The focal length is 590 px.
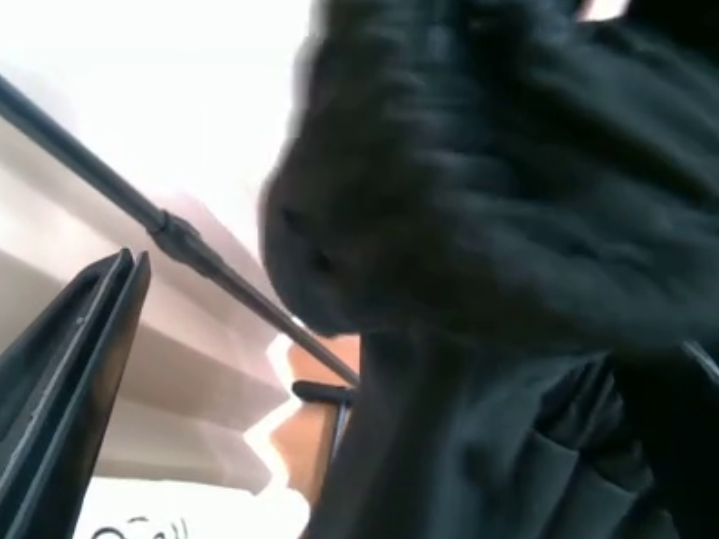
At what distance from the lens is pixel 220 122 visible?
100.3 cm

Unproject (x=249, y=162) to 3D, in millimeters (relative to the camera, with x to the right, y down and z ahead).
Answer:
(-206, -199, 1110)

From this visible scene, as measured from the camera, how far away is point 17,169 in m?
0.66

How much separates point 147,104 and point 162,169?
0.314 feet

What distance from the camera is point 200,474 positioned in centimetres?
103.6

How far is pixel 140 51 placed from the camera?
2.631ft

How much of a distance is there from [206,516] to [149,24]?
2.103 ft

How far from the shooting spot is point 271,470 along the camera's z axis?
1309mm

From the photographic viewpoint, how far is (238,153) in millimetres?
1073

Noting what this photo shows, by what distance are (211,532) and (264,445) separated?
695 mm

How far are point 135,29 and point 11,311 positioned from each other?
403mm

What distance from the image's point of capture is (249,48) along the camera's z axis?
104.1cm

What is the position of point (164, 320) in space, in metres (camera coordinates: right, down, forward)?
(-0.292, 0.076, 0.873)

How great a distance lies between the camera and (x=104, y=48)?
73.6 centimetres

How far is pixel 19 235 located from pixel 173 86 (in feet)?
1.19

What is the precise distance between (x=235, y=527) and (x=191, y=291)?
448mm

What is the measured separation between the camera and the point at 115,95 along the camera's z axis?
76.8 centimetres

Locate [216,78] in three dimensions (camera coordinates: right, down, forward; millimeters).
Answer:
(-234, -312, 975)
